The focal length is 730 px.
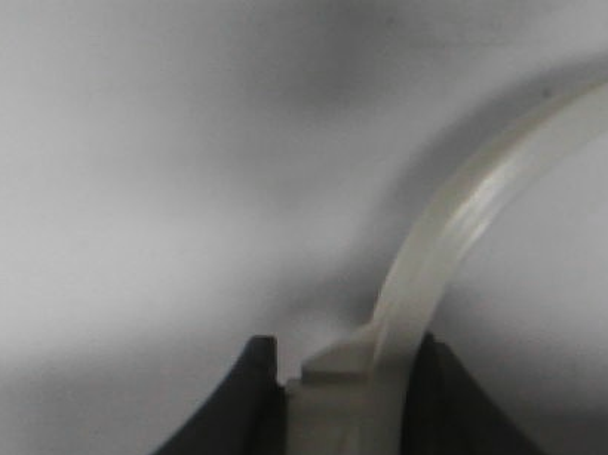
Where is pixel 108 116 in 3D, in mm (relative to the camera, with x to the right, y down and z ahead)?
(-34, -20, 132)

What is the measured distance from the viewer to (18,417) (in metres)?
0.14

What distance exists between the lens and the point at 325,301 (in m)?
0.14

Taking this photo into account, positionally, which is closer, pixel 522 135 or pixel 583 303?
pixel 522 135

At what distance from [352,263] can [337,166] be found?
1.9 cm

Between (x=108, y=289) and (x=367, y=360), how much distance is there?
0.05 meters

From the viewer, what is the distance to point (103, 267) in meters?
0.14

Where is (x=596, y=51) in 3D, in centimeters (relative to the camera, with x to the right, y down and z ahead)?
(5.5, -3.3, 13.5)

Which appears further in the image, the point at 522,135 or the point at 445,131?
the point at 445,131

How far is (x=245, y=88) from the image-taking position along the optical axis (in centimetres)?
13.2

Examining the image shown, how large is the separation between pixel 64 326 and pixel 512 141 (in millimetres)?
87

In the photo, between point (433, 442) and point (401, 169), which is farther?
point (401, 169)

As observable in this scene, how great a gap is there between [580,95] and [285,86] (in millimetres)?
51

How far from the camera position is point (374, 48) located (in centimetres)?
13.2

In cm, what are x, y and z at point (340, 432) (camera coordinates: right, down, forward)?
(0.6, 3.4, 11.9)

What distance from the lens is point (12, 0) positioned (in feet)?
0.42

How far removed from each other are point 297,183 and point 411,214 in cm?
2.3

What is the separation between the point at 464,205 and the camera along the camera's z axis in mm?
115

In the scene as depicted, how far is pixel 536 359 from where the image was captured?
14.3 centimetres

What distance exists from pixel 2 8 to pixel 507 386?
0.380 feet

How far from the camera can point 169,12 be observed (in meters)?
0.13
